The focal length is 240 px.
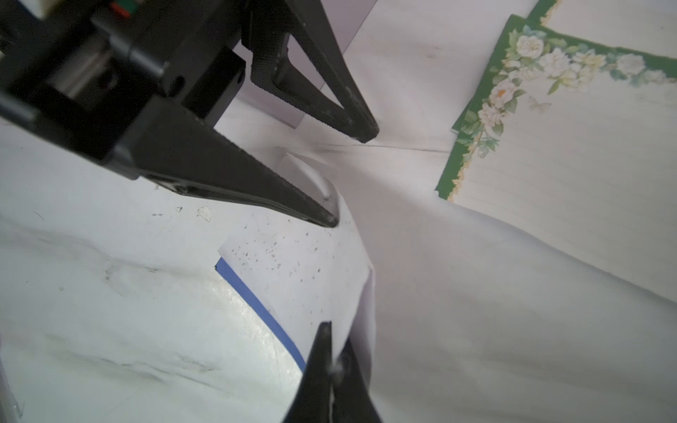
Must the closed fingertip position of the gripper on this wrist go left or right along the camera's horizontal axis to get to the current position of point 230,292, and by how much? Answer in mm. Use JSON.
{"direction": "left", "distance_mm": 66}

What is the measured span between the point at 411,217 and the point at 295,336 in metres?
0.092

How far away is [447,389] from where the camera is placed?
120 mm

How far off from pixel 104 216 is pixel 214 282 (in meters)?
0.117

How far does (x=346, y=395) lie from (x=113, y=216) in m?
0.222

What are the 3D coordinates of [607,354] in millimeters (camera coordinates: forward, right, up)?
(111, 130, -66)

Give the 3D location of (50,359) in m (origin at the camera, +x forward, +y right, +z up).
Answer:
(0.169, -0.200, -0.105)

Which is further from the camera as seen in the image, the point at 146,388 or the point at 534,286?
the point at 146,388

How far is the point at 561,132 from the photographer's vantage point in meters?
0.136

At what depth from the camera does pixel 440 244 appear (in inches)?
5.38

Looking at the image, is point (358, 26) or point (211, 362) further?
point (358, 26)

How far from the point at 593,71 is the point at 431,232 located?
0.433ft

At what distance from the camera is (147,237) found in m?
0.177

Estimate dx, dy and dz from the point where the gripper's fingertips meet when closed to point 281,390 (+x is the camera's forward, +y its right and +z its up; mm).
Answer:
(40, -28, -49)

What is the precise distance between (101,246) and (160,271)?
62 mm

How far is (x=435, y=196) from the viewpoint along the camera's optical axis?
5.66 inches

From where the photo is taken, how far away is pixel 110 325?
0.166 metres

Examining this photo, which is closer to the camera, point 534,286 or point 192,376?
point 534,286

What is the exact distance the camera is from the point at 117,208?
0.190 m

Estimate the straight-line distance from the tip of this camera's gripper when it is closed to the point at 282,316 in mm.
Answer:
51

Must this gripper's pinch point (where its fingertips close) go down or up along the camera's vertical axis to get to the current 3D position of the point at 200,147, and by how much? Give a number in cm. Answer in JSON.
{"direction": "up", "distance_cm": 6.5}

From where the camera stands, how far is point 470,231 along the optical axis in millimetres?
135

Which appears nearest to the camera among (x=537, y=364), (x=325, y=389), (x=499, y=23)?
(x=325, y=389)

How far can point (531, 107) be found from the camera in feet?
0.467

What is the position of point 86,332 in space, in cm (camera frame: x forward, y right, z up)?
(16.8, -17.4, -8.7)

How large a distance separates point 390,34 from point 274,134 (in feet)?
0.368

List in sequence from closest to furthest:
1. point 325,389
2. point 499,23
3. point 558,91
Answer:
point 325,389 < point 558,91 < point 499,23
